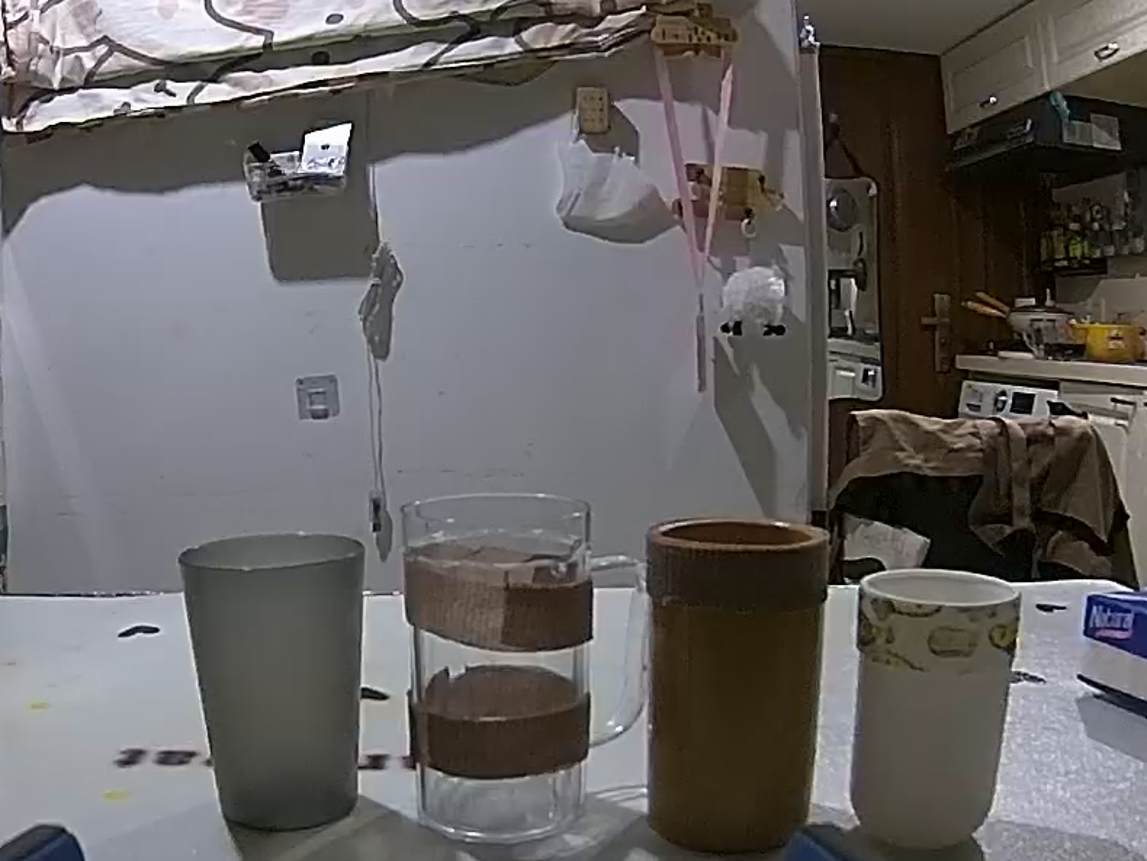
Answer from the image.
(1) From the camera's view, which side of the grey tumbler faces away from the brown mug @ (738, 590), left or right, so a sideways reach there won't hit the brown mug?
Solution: left
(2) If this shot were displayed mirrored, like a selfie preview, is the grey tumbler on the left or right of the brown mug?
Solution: right
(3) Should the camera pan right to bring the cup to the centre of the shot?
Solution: yes
